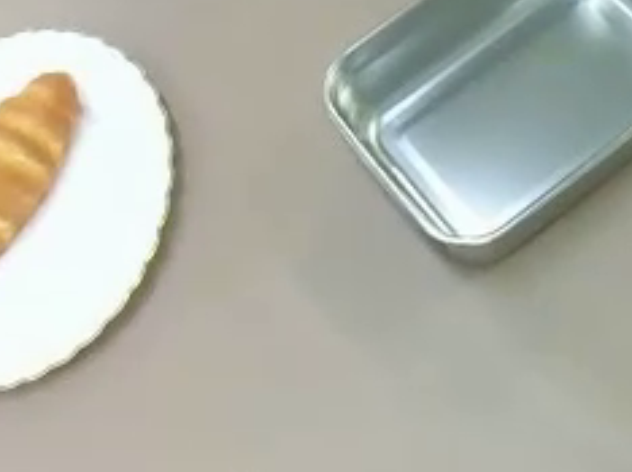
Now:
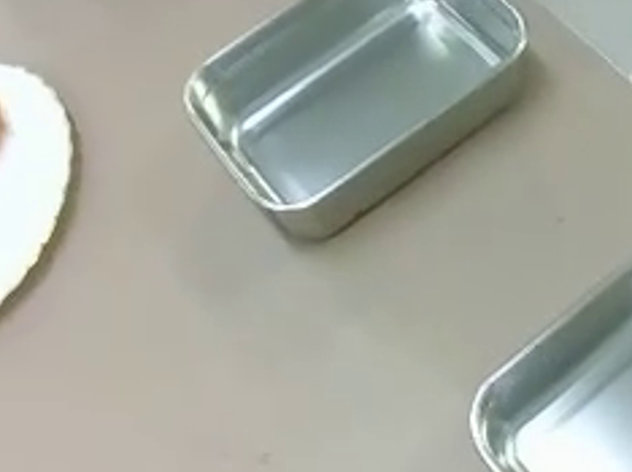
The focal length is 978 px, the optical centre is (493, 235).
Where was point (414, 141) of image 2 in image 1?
[606, 159]
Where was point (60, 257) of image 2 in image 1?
[164, 275]
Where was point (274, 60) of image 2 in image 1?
[421, 45]
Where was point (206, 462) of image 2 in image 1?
out of view
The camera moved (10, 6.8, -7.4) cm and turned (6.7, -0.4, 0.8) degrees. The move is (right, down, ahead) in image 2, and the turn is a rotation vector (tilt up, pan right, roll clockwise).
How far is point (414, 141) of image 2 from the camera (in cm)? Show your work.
Same point in image 1: (606, 159)
Lens distortion: small
With the camera's turn undone = (606, 159) rotated by (-6.7, 0.4, -0.8) degrees = (612, 272)
Parallax in x = 612 - 414 = 198 px
Pixels from centre = 612 - 493 = 119 px
Depth = (focal length * move right - pixels from centre * move ahead) / parallax = (978 * 10 - 119 * (-7.4)) / 198 = (9780 - (-880.6)) / 198 = 10660.6 / 198 = 53.8 cm
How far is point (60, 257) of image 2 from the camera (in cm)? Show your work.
Same point in image 1: (164, 275)
Lens distortion: too large to triangulate
Depth ~ 57.7 cm
